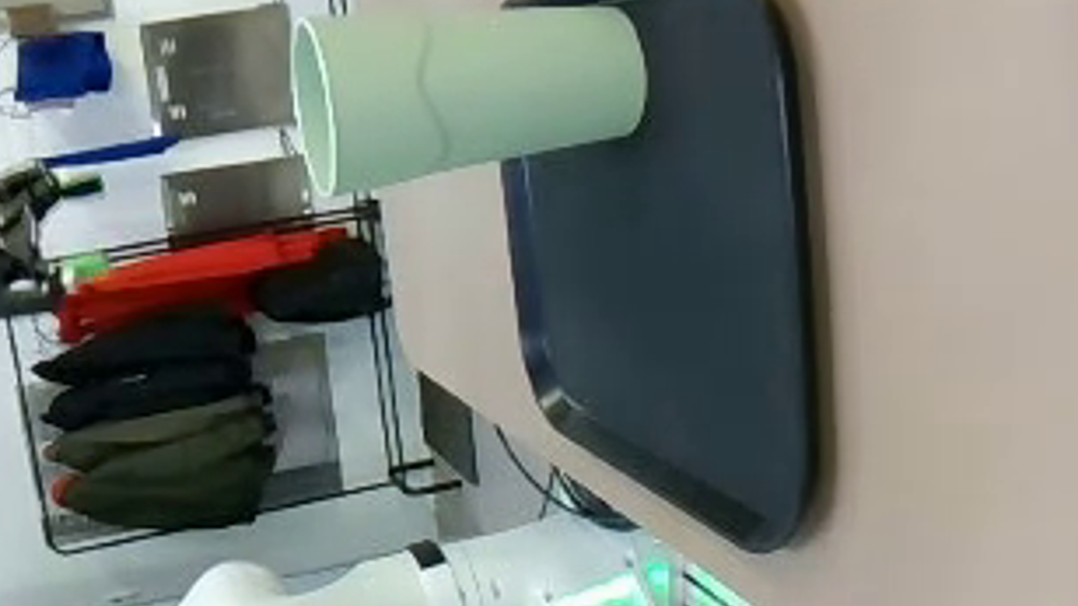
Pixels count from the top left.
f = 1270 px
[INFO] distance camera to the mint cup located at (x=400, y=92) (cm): 54.2
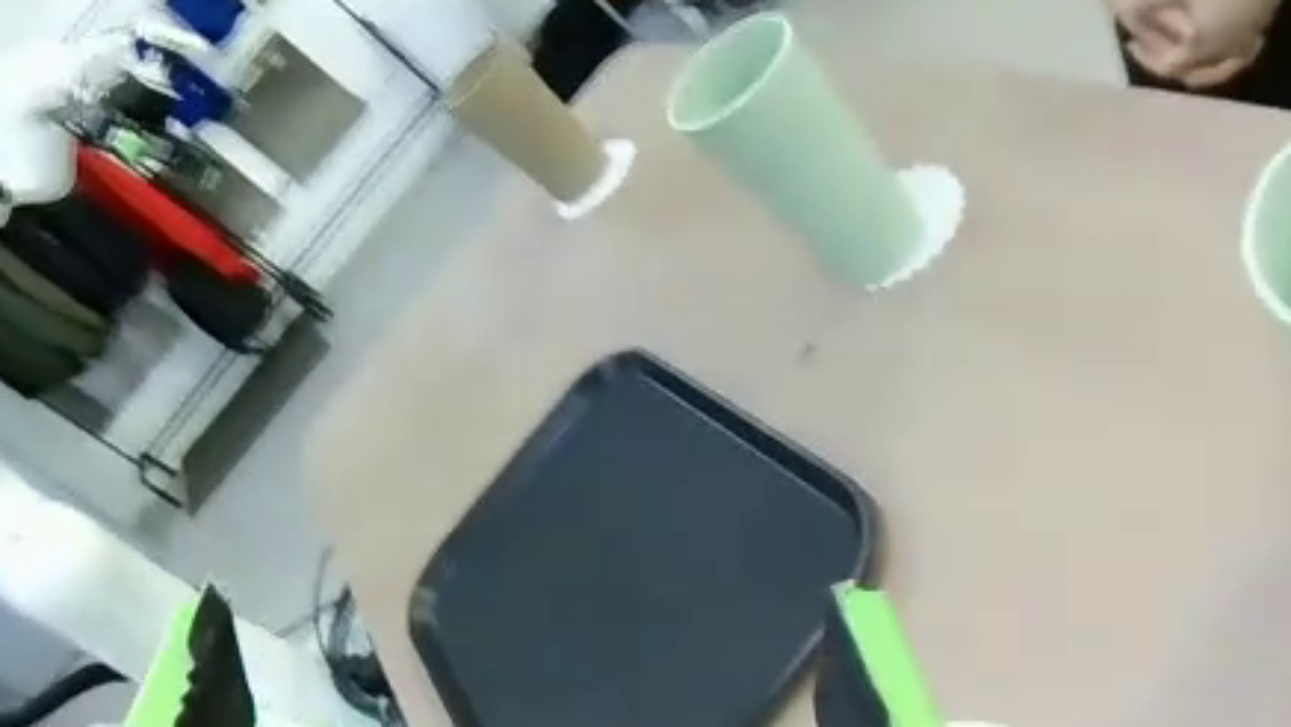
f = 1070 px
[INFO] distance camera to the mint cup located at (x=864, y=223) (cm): 58.8
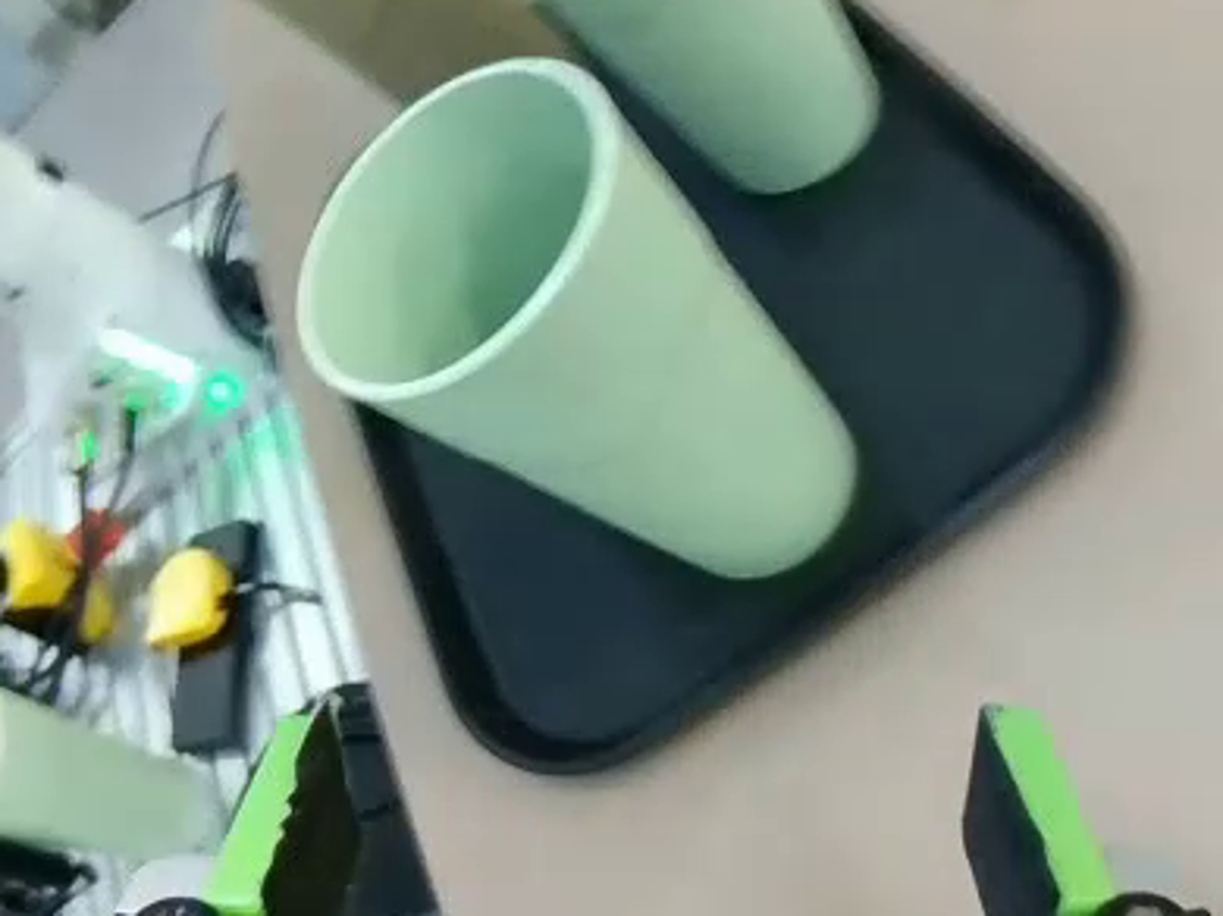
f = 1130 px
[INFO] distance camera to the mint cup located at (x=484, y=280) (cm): 29.7
